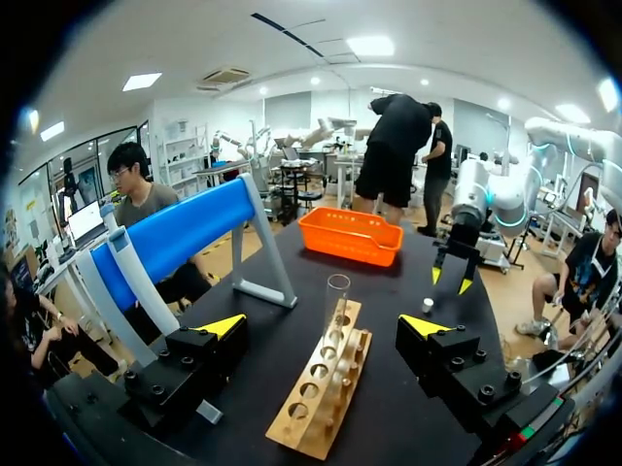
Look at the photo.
(1) Depth to the spot at 157,158, please. Measure in cm. Reply in plain English.
Solution: Measured from the camera, the spot at 157,158 is 314.7 cm away.
(2) Does the spot at 165,332 or the spot at 243,109 sit farther from the camera? Reply in plain English.
Solution: Of the spot at 165,332 and the spot at 243,109, the one farther from the camera is the spot at 243,109.
(3) Is the spot at 414,258 in front of the spot at 326,415, as seen from the camera?
Solution: No
